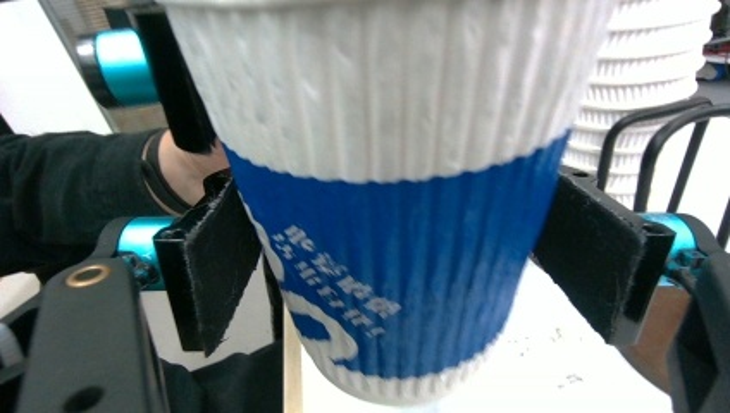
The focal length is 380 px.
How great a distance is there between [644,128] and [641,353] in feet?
0.43

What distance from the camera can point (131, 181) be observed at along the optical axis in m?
0.26

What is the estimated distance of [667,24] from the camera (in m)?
0.20

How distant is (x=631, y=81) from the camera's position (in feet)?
0.69

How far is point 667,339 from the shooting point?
0.22m

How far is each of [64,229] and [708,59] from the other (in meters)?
2.98

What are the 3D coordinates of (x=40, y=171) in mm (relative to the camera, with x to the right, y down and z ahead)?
(-252, -27, 288)

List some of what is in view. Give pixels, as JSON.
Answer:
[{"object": "blue band", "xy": [388, 250]}]

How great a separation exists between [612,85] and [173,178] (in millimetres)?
269

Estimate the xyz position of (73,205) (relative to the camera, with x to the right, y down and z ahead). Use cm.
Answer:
(-22.3, 0.0, 28.3)

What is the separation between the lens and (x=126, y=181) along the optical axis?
259mm

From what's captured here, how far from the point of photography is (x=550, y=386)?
218mm

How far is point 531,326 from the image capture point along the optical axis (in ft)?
0.84

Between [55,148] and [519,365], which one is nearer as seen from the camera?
[519,365]

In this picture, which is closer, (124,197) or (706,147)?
(124,197)

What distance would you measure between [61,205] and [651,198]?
0.42 meters

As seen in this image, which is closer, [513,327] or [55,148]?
[513,327]

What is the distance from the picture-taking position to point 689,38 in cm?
20.1
